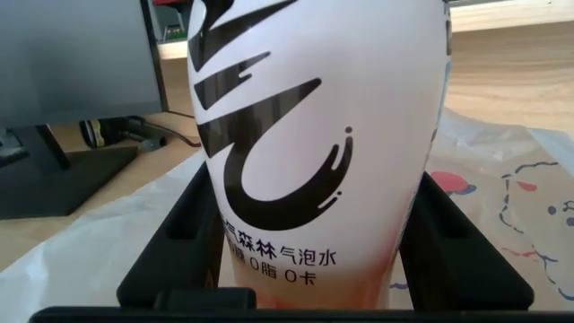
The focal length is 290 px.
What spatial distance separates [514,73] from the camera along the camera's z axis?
1.125ft

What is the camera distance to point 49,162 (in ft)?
1.639

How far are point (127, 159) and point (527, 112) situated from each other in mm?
604

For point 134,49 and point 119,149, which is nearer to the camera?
point 134,49

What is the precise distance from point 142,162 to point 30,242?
0.194 meters

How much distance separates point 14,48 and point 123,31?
0.584 ft

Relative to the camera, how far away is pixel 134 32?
0.361 metres

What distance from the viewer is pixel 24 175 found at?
0.527 m

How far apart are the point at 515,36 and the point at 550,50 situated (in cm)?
3.9

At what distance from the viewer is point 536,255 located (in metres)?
0.193

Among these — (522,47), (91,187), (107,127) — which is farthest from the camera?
(107,127)

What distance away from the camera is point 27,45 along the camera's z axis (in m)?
0.398

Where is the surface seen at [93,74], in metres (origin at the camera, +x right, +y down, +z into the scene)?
(-0.259, -0.118, 0.391)

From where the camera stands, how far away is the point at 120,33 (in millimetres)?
365

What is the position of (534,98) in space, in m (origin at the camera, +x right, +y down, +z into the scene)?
(0.299, -0.077, 0.348)

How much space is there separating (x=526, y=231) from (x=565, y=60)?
24.9cm

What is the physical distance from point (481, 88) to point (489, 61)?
1.29 inches

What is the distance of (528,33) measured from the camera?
320 mm

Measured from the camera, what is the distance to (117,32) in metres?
0.366

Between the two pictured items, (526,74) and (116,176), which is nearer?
(526,74)

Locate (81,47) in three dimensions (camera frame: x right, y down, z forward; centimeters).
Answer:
(-27.0, -15.2, 38.3)

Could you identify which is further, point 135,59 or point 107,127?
point 107,127

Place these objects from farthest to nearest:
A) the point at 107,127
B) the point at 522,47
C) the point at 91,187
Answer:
the point at 107,127, the point at 91,187, the point at 522,47
